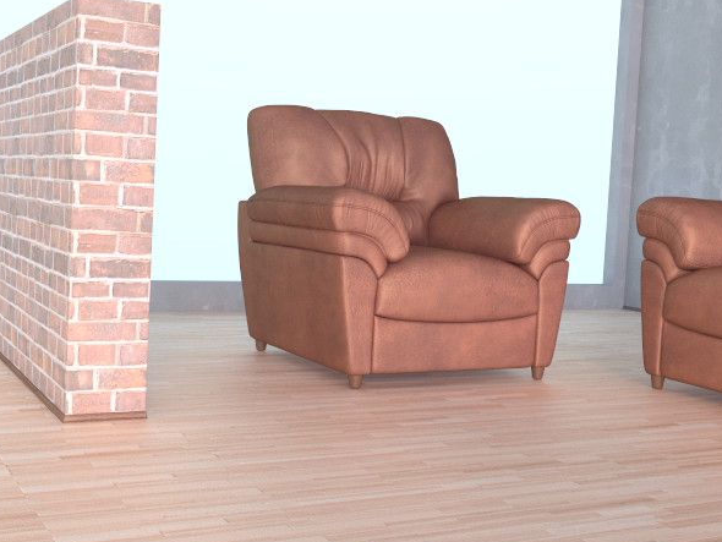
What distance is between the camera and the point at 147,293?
2.83m

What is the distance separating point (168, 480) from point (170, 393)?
0.94m

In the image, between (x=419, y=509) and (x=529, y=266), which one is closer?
(x=419, y=509)

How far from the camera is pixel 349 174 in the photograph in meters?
3.98

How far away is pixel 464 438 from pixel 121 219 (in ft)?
3.38

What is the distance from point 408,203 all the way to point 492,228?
464mm

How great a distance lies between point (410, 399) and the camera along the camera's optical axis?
3.26m

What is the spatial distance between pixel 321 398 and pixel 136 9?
3.98 ft

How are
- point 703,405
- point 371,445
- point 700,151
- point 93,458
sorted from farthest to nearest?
1. point 700,151
2. point 703,405
3. point 371,445
4. point 93,458

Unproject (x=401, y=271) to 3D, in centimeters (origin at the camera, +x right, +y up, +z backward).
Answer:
(13, 0, -339)

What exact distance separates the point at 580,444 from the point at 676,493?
0.45 metres

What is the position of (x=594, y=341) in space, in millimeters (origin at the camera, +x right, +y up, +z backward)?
(1040, -317, -4784)

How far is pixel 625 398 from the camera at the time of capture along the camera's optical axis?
11.3ft

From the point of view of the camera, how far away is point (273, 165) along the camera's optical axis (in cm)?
391

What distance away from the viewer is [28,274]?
324cm

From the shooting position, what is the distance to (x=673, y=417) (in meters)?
3.15

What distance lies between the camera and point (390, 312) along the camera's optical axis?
338 cm

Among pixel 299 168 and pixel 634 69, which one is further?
pixel 634 69

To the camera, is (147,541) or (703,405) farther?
(703,405)

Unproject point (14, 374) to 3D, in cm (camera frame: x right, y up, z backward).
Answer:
(-105, -32, -339)

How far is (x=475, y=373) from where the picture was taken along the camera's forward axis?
3.78 m

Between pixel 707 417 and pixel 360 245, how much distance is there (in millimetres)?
1165

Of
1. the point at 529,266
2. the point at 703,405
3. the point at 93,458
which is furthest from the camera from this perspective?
the point at 529,266
